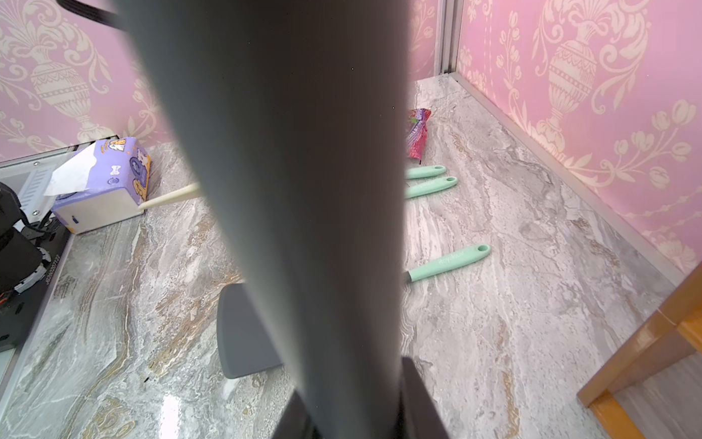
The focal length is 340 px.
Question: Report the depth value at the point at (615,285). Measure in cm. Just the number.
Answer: 37.9

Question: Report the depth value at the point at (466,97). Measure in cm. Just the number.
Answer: 64.4

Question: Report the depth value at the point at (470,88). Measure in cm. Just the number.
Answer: 66.9

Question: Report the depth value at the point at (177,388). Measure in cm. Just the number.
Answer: 36.2

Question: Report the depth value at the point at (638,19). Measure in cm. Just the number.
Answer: 35.0

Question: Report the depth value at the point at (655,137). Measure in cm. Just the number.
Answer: 37.5

